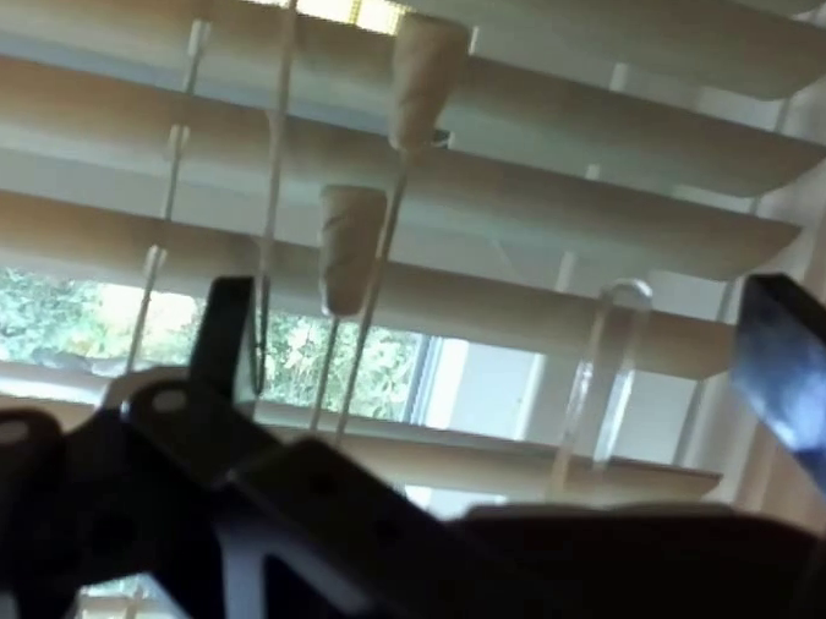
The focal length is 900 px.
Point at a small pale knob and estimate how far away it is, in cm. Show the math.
Location: (353, 204)
Edges: (351, 316), (353, 186)
Size in pixels = √((353 - 351)² + (316 - 186)²) = 130 px
Real size ≈ 2.6 cm
Distance = focal length · real size / size in pixels = 900 · 2.6 / 130 = 18.0 cm
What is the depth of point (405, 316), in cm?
18.3
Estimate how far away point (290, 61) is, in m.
0.165
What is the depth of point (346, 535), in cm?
8.4
